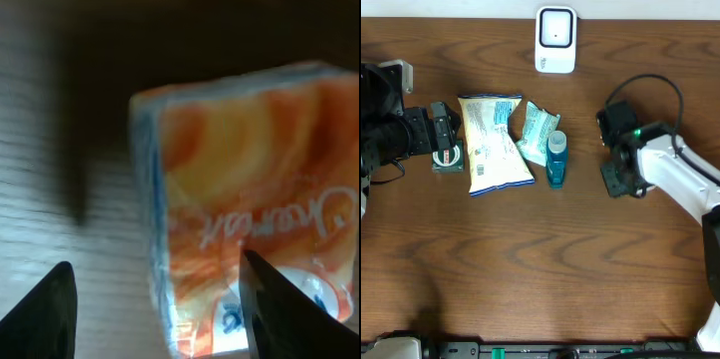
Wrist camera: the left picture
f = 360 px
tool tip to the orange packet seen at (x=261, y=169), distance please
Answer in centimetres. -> Around 4.3 centimetres.
